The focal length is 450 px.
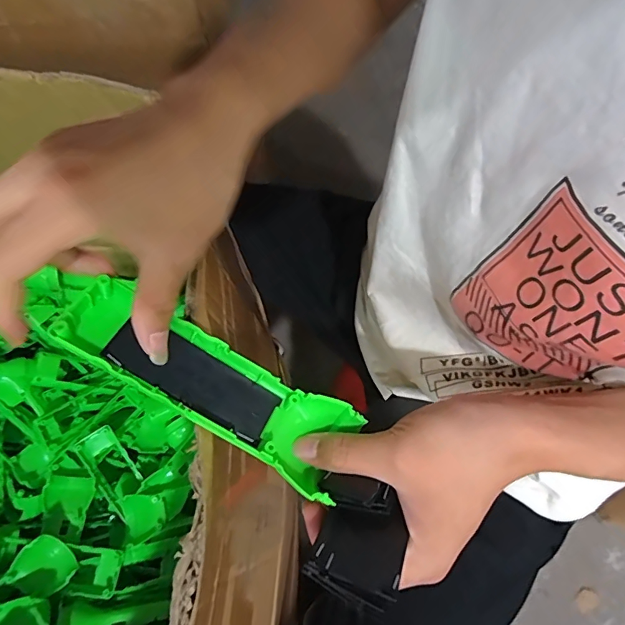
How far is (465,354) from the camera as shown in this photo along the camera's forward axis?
36.3 centimetres

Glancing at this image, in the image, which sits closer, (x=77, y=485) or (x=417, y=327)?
(x=417, y=327)

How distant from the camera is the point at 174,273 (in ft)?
0.689

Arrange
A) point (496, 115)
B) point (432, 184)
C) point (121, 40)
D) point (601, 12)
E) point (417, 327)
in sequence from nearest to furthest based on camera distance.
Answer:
point (601, 12), point (496, 115), point (432, 184), point (417, 327), point (121, 40)

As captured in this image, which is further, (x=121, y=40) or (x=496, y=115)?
(x=121, y=40)

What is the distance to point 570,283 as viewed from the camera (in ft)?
0.731

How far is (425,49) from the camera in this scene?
24.9 cm

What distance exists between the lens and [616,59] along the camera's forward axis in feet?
0.552

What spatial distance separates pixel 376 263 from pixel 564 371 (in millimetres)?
158

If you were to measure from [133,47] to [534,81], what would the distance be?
465mm

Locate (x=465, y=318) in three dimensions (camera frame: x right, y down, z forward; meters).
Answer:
(0.110, 0.004, 0.320)

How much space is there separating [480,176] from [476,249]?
0.048 m

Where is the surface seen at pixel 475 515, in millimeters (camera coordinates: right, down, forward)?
(81, 101, 222)

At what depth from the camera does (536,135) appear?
209mm

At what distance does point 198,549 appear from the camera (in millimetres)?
207

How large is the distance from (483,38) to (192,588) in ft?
0.954

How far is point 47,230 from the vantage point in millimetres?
173

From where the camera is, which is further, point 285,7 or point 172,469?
point 172,469

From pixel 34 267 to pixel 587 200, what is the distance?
0.774 ft

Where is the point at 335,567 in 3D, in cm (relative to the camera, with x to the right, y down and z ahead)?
(1.0, 11.2, 19.7)

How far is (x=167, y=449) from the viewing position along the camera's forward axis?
0.557 meters

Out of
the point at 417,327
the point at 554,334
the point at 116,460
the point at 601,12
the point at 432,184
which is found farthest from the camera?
the point at 116,460
